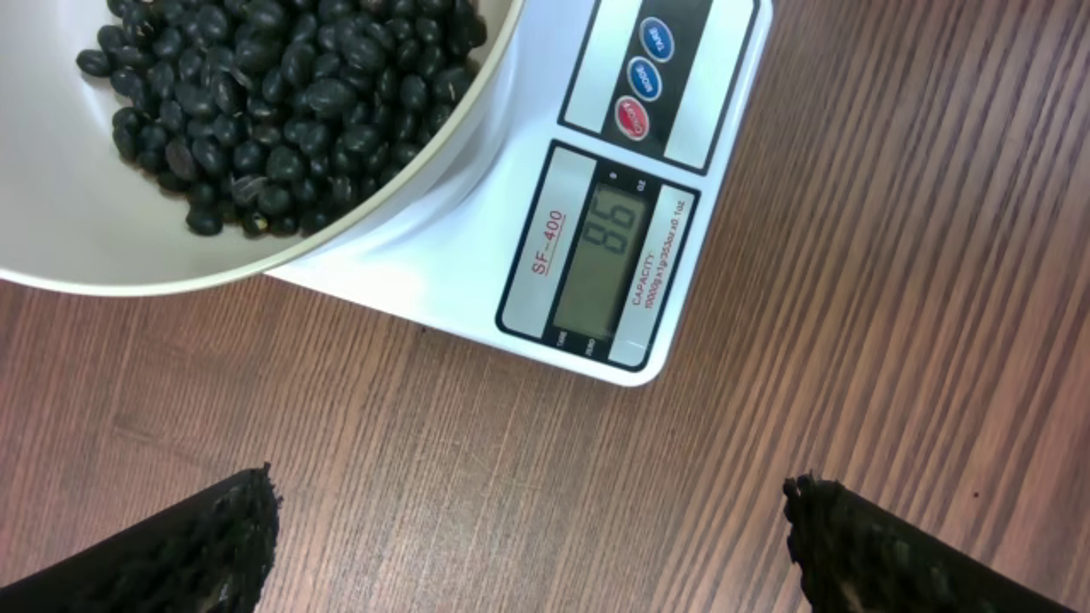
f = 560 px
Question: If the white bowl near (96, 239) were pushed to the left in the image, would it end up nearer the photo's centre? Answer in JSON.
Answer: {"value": "no"}

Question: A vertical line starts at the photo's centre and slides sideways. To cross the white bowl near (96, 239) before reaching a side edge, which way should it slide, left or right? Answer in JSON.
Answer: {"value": "left"}

